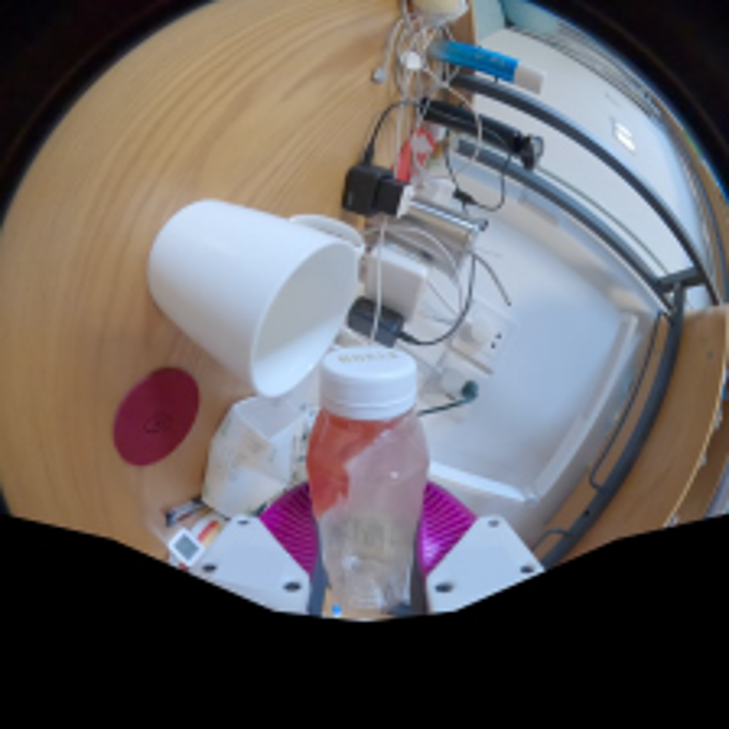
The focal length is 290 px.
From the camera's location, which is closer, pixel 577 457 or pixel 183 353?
pixel 183 353

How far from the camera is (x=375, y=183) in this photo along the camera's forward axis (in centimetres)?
21.3

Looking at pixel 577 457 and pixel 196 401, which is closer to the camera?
pixel 196 401

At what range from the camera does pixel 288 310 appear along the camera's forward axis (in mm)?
157

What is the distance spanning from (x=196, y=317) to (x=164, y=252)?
4.4 cm

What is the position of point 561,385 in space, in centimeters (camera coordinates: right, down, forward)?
(31.7, 3.6, 38.0)

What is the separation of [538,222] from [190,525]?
688 millimetres

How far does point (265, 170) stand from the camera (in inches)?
5.47

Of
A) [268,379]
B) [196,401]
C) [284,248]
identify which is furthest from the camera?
[196,401]

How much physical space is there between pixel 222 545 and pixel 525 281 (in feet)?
1.55

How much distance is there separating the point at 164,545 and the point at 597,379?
0.68 meters

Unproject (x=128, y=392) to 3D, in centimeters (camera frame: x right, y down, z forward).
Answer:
(-14.5, 1.8, 12.7)

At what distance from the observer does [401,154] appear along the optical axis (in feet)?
0.88

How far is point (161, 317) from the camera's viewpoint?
132 mm

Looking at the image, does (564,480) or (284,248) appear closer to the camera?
(284,248)

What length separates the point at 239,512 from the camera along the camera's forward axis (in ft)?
0.82

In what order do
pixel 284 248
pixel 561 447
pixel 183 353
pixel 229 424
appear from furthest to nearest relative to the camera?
pixel 561 447
pixel 229 424
pixel 183 353
pixel 284 248

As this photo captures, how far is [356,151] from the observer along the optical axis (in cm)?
20.2

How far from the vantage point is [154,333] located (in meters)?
0.13

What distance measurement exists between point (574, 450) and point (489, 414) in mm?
152

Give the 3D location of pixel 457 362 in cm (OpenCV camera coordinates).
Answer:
(13.7, -0.1, 41.2)

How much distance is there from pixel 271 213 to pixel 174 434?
18.4 centimetres

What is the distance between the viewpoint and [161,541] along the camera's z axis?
0.687ft
